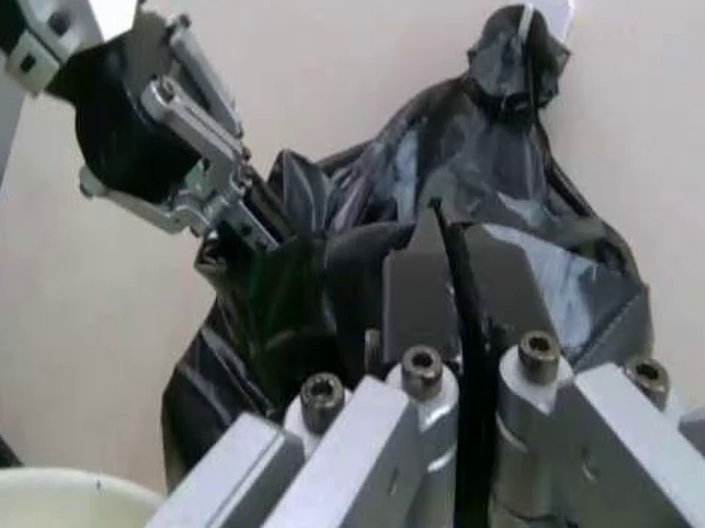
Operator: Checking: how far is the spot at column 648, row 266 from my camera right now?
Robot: about 355 mm
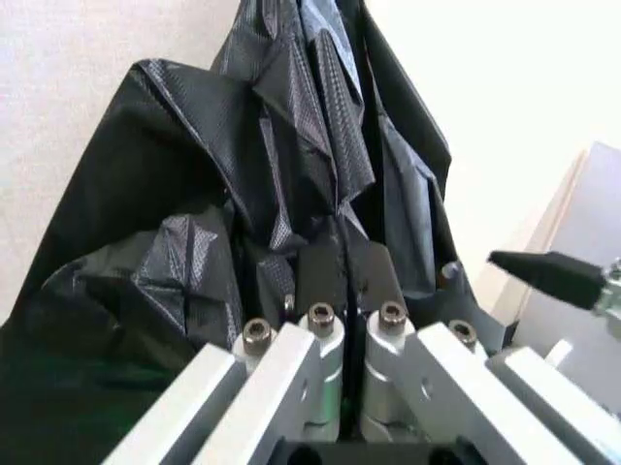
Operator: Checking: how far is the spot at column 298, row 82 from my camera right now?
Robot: about 133 mm
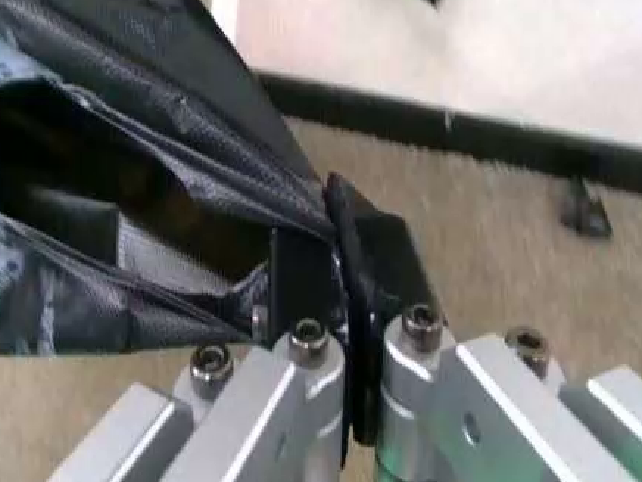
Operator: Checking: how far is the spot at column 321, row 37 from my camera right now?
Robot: about 503 mm
